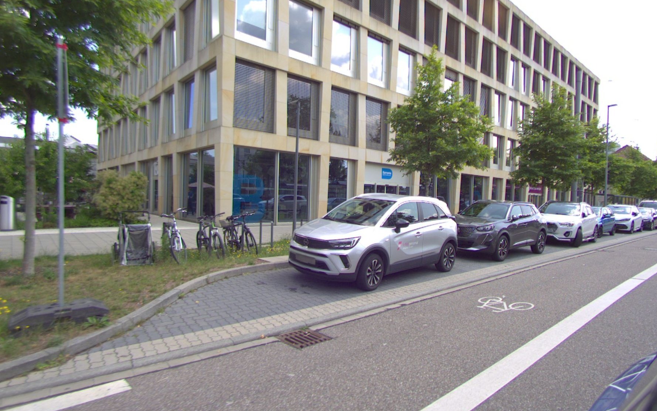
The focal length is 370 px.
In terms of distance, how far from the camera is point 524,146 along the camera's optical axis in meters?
23.3

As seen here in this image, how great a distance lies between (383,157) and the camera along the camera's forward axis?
22.4m

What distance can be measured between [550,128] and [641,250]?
12478 millimetres

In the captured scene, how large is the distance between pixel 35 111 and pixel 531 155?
24.5m

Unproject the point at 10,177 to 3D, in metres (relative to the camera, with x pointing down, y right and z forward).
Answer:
(-0.96, -11.20, 12.84)

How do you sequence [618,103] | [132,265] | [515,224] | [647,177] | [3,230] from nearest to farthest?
[132,265] → [515,224] → [3,230] → [618,103] → [647,177]

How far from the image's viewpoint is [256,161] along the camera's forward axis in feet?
77.9

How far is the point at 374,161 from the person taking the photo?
73.4 ft

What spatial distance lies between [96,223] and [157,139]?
343 inches

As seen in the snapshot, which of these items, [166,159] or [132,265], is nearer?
[132,265]

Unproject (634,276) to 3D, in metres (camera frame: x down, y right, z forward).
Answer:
(1.45, 6.48, 7.82)

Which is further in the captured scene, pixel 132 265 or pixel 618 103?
pixel 618 103

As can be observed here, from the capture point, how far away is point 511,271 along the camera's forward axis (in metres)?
8.53

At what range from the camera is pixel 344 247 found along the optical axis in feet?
19.7

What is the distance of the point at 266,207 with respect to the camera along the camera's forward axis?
81.4 ft

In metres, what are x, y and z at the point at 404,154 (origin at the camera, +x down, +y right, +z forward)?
(-2.14, 3.31, 16.07)

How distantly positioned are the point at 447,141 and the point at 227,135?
358 inches

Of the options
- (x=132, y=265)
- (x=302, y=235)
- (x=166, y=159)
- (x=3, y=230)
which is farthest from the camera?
(x=166, y=159)

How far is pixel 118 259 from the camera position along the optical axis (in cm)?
774

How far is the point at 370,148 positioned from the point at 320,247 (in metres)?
16.5

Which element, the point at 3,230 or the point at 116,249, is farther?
the point at 3,230

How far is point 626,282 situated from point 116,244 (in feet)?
34.5

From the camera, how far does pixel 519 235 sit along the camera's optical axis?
10.3m
